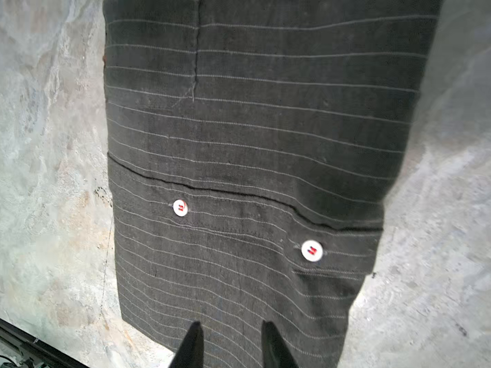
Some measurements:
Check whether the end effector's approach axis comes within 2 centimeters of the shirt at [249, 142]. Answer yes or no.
no
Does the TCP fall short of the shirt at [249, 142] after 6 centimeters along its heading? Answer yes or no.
yes
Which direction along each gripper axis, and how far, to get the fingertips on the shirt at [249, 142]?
right by 1.4 centimeters, then up by 5.2 centimeters, then forward by 8.9 centimeters
